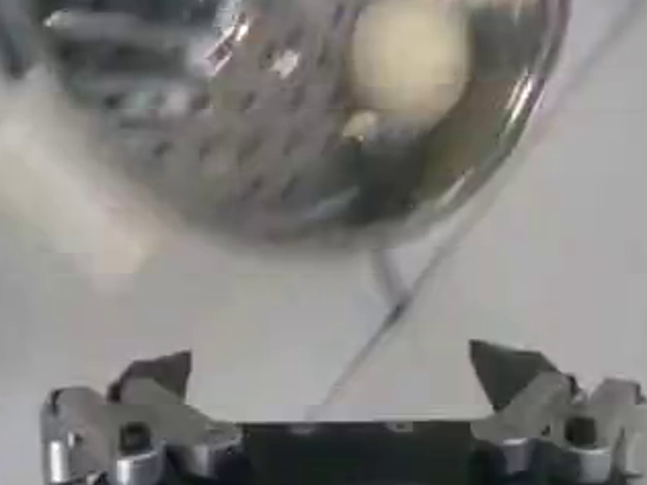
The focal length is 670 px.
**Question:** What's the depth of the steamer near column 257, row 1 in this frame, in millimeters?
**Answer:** From the lens, the steamer near column 257, row 1 is about 337 mm away.

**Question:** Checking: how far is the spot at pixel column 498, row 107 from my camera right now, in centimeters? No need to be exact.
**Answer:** In camera coordinates, the spot at pixel column 498, row 107 has a depth of 36 cm.

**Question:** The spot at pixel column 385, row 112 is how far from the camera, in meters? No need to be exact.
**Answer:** Looking through the camera, the spot at pixel column 385, row 112 is about 0.37 m away.

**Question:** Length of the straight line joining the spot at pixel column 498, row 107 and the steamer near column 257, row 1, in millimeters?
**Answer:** The actual distance between the spot at pixel column 498, row 107 and the steamer near column 257, row 1 is close to 138 mm.

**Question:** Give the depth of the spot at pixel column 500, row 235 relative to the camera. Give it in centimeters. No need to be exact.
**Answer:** Along the camera's viewing axis, the spot at pixel column 500, row 235 is 66 cm out.

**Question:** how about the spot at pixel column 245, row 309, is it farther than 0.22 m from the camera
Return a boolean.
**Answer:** true

